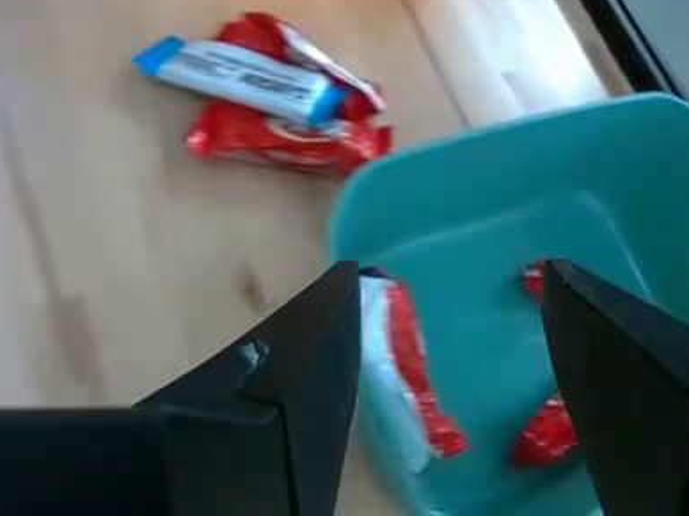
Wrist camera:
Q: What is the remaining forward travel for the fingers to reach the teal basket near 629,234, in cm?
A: 19.2
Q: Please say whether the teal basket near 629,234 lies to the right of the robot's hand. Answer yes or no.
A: yes
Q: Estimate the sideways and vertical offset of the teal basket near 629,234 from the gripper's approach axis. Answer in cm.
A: right by 10.8 and down by 7.8
